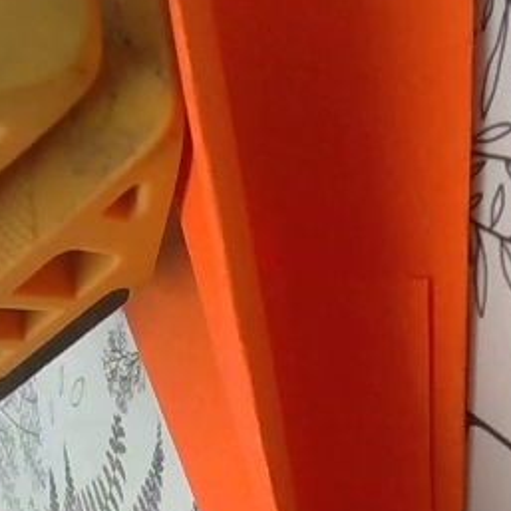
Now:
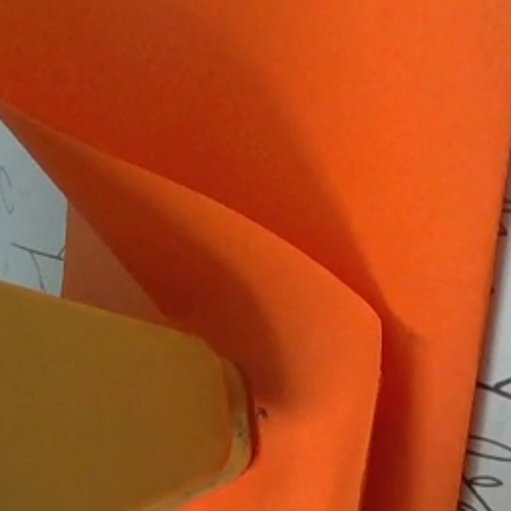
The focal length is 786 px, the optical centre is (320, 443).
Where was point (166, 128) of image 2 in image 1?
out of view
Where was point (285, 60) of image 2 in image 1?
out of view
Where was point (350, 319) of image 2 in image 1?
out of view
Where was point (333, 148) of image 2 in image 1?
out of view
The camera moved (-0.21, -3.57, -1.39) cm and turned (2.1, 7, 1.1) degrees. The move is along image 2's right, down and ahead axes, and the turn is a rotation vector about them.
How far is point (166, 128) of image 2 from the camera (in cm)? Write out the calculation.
Same point in image 1: out of view, so can't triangulate
Depth ≈ 10.2 cm
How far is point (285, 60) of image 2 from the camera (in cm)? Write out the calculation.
Same point in image 1: out of view, so can't triangulate
Depth ≈ 8.6 cm
